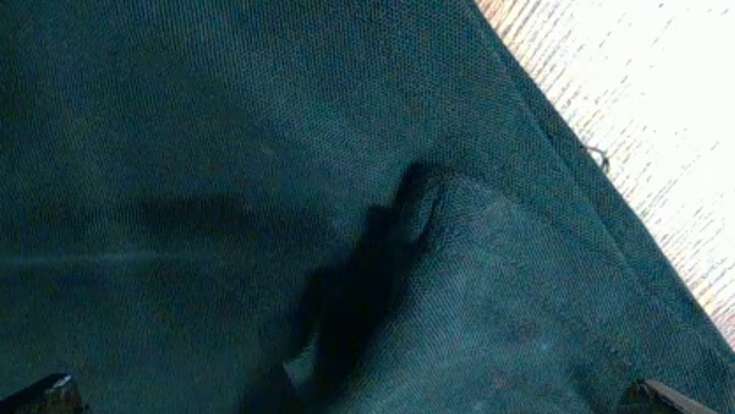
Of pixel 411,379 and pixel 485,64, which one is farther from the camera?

Pixel 411,379, I'd say.

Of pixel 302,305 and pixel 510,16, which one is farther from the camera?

Pixel 302,305, I'd say.

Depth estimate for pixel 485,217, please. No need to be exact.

Its depth is about 0.16m.

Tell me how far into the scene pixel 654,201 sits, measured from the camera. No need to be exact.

The camera is 0.16m from pixel 654,201.

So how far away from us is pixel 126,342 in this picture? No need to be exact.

The camera is 0.18m from pixel 126,342.

